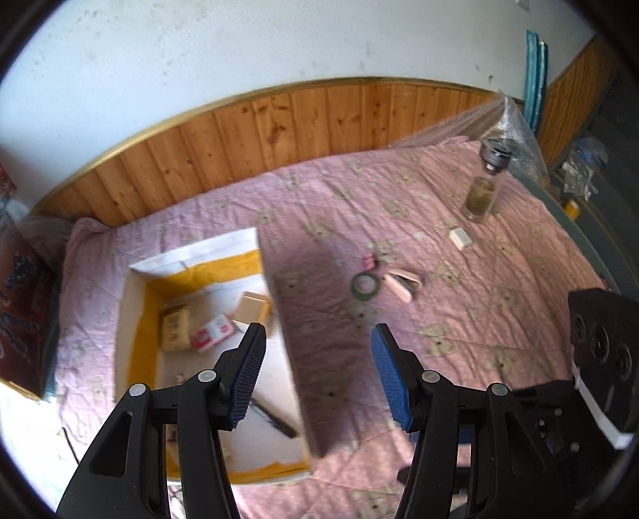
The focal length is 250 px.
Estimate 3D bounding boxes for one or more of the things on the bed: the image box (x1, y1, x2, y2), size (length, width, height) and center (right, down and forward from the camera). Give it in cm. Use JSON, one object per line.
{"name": "pink stapler", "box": [383, 268, 423, 303], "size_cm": [5.9, 4.6, 2.1], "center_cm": [13.3, 3.9, 38.3]}
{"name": "white eraser", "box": [449, 228, 472, 251], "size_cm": [4.2, 3.2, 1.8], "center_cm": [27.8, -4.0, 43.3]}

